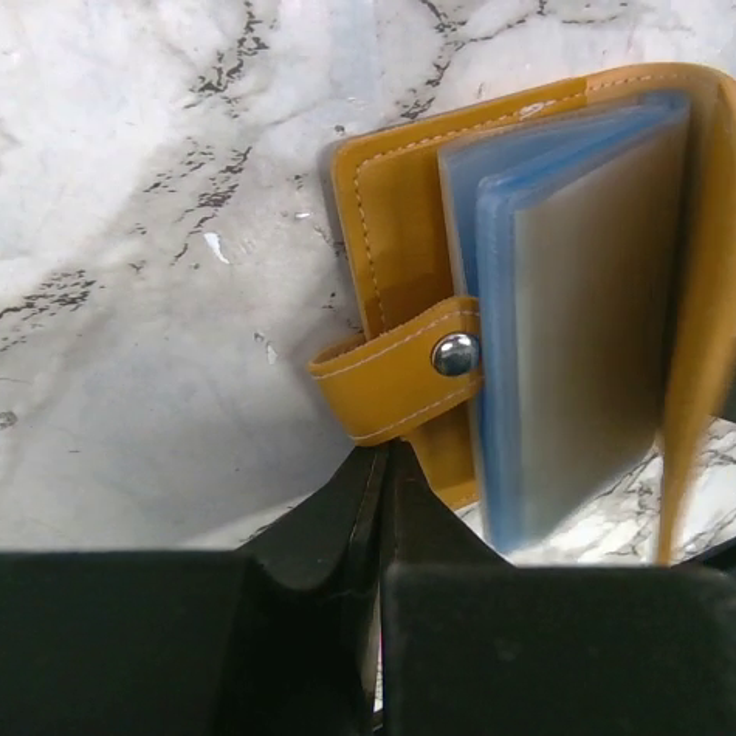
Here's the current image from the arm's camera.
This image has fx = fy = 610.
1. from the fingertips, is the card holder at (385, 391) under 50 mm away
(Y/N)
Y.
